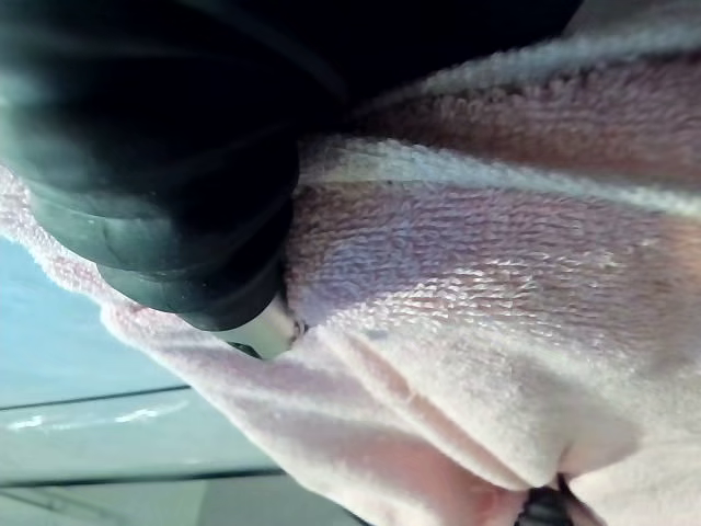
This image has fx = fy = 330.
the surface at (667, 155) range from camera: 7.1 cm
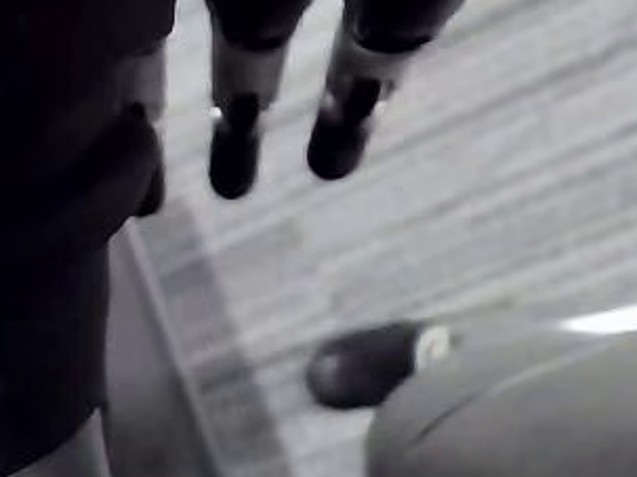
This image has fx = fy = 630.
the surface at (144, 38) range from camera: 6.2 cm
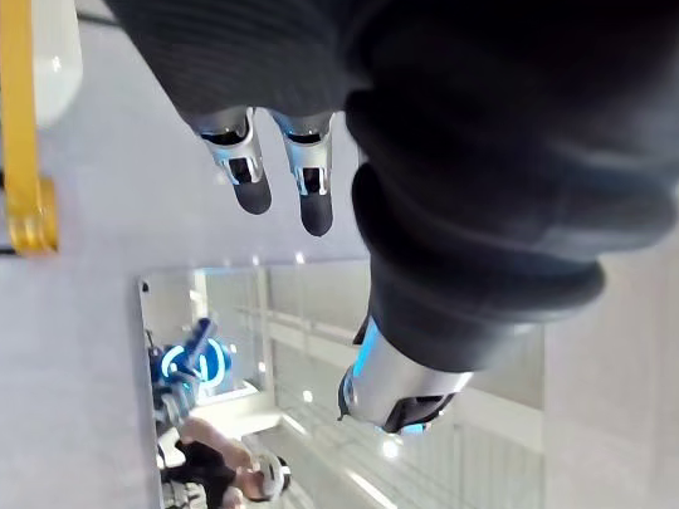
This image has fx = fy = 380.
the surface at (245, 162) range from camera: 16.1 cm
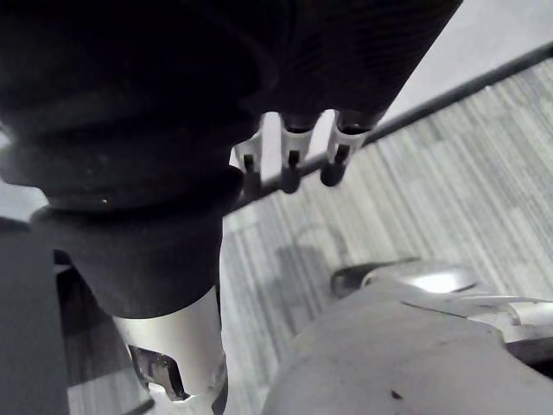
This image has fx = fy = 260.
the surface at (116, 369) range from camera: 70.5 cm
